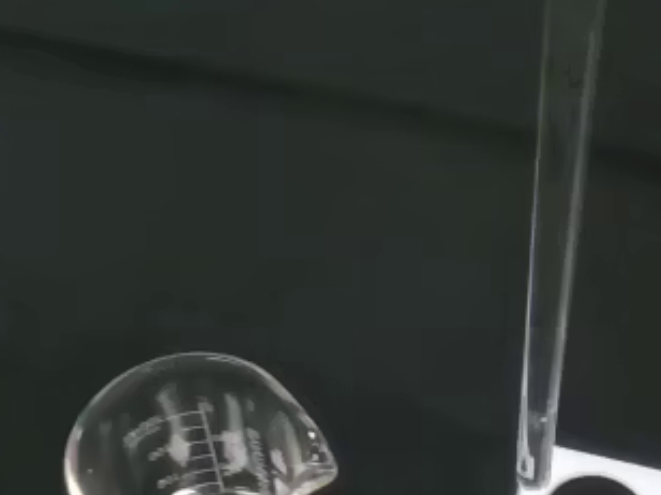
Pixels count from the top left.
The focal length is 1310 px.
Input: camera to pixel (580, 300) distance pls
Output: About 53.2 cm.
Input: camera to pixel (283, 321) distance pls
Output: About 53.3 cm.
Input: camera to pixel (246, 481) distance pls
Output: About 45.5 cm.
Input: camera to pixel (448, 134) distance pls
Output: About 60.0 cm.
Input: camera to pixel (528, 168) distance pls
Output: About 58.3 cm.
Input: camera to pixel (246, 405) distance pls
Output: About 41.6 cm.
